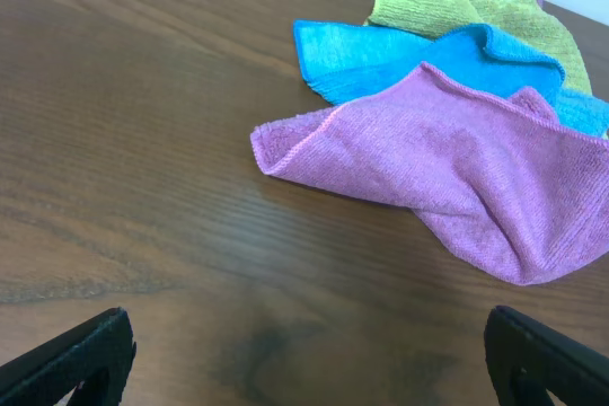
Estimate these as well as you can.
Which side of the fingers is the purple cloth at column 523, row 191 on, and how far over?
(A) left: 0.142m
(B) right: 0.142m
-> B
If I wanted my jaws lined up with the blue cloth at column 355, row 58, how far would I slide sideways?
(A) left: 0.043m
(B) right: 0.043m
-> B
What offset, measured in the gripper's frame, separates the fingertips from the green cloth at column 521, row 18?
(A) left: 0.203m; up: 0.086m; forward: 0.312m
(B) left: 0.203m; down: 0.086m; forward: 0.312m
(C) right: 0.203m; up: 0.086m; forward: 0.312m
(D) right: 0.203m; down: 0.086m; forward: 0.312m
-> C
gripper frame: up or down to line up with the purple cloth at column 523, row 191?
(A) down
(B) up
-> A
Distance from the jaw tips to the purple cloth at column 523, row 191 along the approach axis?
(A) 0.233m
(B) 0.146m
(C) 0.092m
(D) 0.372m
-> B
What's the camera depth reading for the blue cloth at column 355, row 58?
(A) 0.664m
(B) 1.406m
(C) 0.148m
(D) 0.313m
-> D
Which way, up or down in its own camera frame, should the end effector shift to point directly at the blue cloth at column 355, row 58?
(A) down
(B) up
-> B
